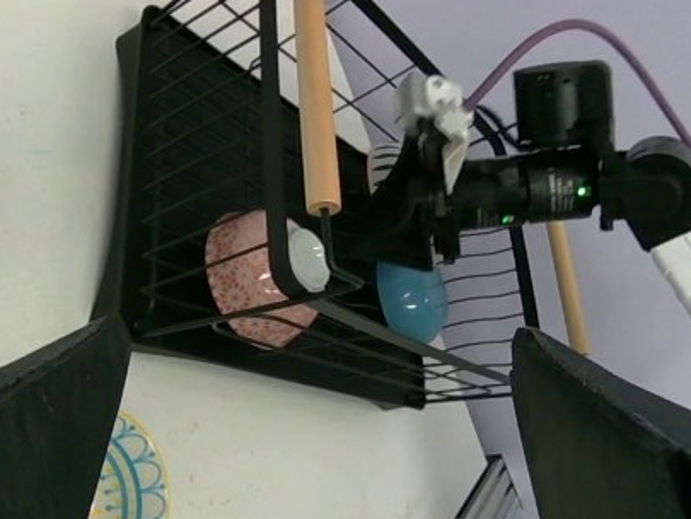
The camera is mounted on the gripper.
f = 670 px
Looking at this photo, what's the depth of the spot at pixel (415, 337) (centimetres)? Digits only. 69.6
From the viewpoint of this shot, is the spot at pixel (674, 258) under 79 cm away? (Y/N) Y.
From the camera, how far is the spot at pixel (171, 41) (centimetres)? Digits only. 58.1
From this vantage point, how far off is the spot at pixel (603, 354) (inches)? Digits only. 35.3
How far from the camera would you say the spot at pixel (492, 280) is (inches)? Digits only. 36.8
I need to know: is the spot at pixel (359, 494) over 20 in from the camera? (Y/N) Y.
